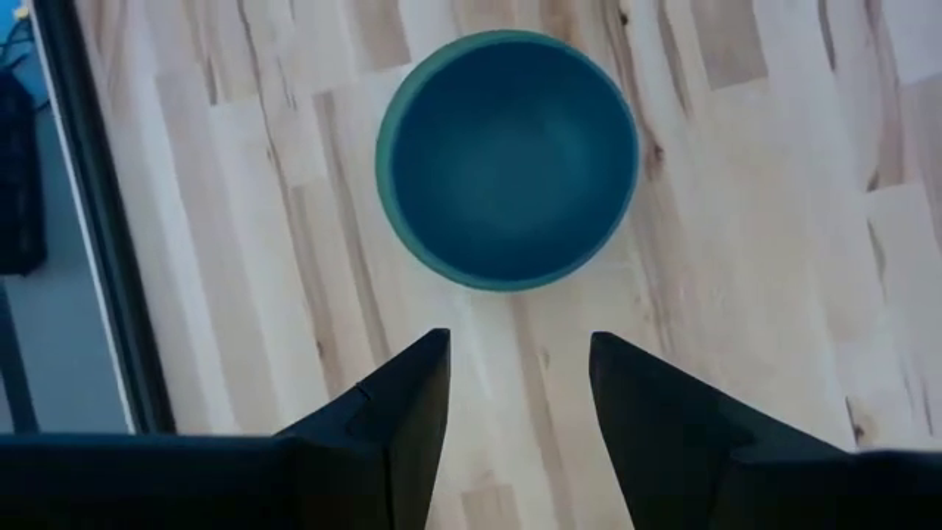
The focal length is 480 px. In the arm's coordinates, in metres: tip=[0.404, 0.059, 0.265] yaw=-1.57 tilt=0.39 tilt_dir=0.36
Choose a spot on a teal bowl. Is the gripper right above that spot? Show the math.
Teal bowl: pixel (507, 159)
Spot straight below the gripper: (539, 297)
Offset right in the image ≈ -0.022 m
Offset up in the image ≈ 0.099 m
Image right, in the arm's axes = (cos(yaw), sin(yaw)) = (cos(-1.57), sin(-1.57)) = (0.001, -1.000)
Image up, in the arm's axes = (-sin(yaw), cos(yaw)) = (1.000, 0.001)
Move = offset right · image right + offset up · image up = -0.022 · (0.001, -1.000) + 0.099 · (1.000, 0.001) = (0.099, 0.022) m
Goal = tip + move = (0.404, 0.059) + (0.099, 0.022) = (0.503, 0.081) m
Length of the move = √(0.099² + 0.022²) = 0.101 m
Lined up (within 0.02 m)? 0.101 ≥ 0.02, so no
